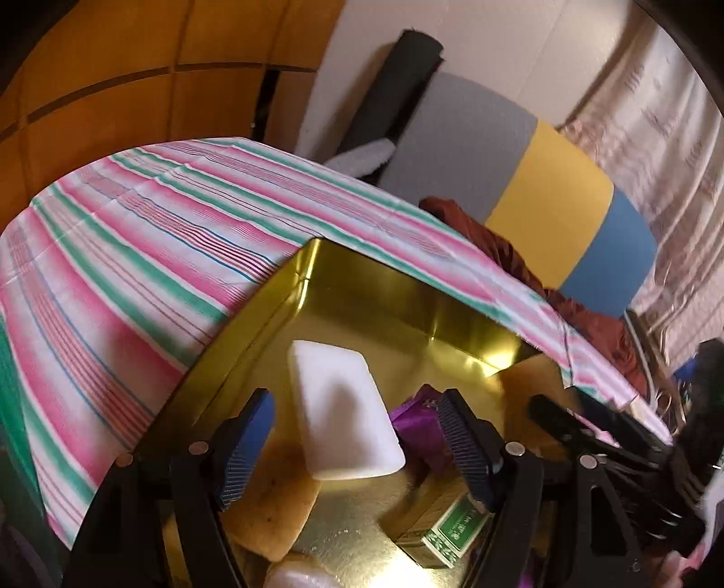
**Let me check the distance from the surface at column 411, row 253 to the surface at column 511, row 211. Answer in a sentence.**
The surface at column 411, row 253 and the surface at column 511, row 211 sit about 647mm from each other.

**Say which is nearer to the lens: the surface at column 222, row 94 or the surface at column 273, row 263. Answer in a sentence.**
In the comparison between the surface at column 222, row 94 and the surface at column 273, row 263, the closer to the camera is the surface at column 273, row 263.

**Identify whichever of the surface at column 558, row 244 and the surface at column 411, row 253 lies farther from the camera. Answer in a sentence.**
Of the surface at column 558, row 244 and the surface at column 411, row 253, the one with the larger depth is the surface at column 558, row 244.

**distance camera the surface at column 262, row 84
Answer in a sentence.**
The surface at column 262, row 84 sits 643mm from the camera.

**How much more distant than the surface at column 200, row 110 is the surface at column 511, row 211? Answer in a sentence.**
Relative to the camera, the surface at column 511, row 211 is deeper than the surface at column 200, row 110 by 248mm.

